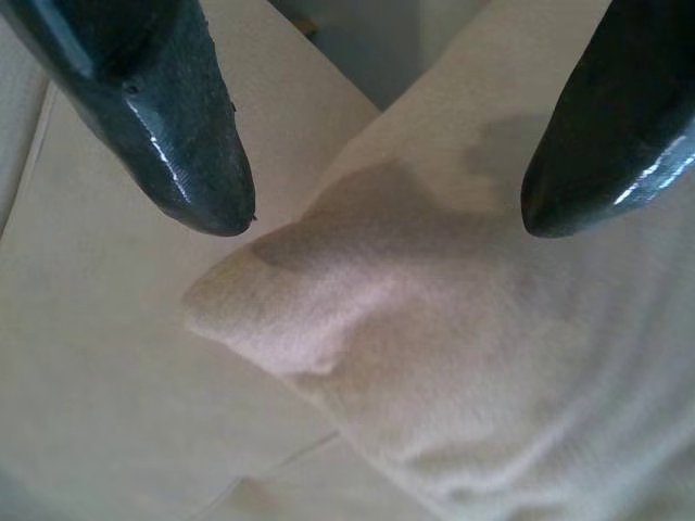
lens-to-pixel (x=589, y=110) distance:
7.5 cm
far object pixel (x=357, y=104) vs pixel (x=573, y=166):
pixel (x=357, y=104)
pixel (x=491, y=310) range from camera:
11.2 cm
